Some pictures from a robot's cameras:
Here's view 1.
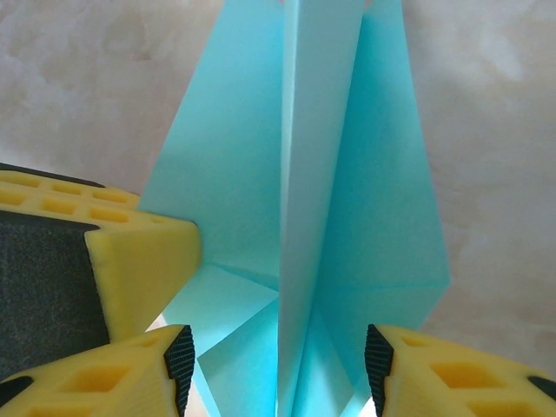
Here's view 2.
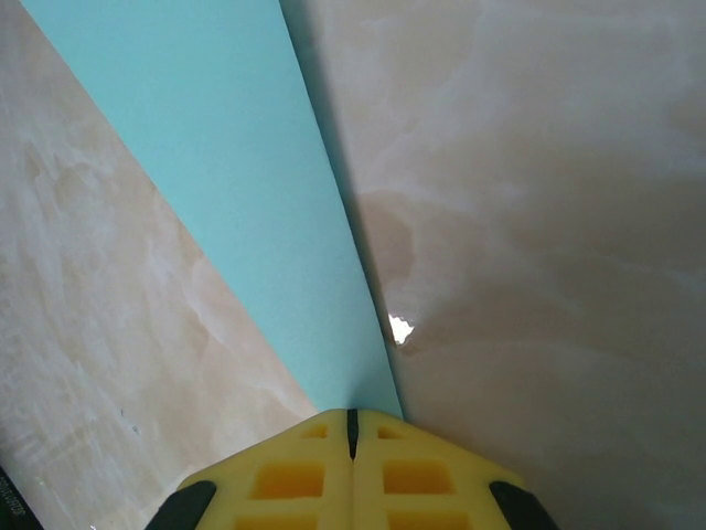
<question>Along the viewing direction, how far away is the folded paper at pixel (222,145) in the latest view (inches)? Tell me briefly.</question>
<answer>3.6 inches or so.</answer>
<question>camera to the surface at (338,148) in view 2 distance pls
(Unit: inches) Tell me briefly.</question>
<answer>3.2 inches or so.</answer>
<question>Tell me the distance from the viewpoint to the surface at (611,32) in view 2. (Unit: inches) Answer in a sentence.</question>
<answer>It's 2.1 inches away.</answer>
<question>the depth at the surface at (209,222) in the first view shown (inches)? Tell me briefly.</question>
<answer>4.4 inches from the camera.</answer>
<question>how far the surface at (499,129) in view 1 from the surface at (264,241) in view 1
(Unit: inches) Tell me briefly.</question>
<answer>Close to 3.2 inches.</answer>
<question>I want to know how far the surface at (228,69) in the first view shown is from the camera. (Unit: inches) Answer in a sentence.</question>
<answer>It's 4.2 inches away.</answer>
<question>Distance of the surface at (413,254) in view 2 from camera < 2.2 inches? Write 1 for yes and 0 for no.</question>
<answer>0</answer>
